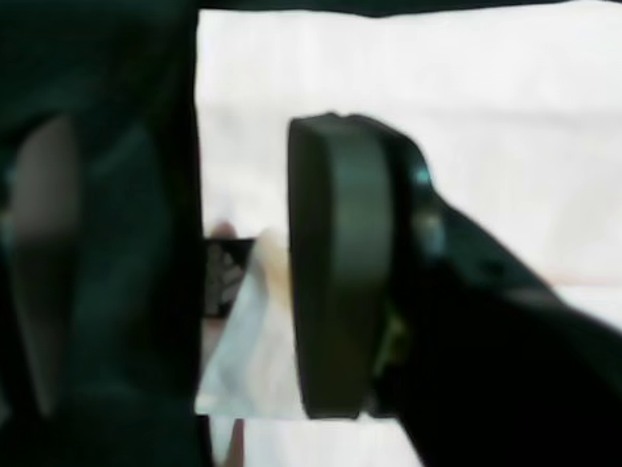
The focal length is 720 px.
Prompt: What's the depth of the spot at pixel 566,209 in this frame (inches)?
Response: 7.4 in

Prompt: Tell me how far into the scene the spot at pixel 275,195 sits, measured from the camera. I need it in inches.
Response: 7.2 in

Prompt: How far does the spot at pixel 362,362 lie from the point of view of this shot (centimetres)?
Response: 9.8 cm

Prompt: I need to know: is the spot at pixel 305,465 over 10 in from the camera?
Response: no

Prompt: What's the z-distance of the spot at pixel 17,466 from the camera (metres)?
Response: 0.188 m

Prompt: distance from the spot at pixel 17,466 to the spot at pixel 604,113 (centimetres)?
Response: 17.6 cm

